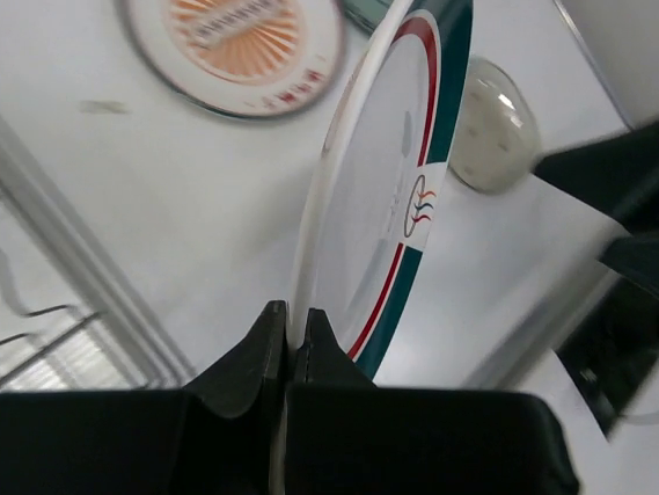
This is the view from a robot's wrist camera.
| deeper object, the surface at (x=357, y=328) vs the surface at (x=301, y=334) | The surface at (x=357, y=328). |
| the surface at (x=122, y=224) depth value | 34.5 cm. |
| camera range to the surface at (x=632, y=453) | 51.3 cm. |
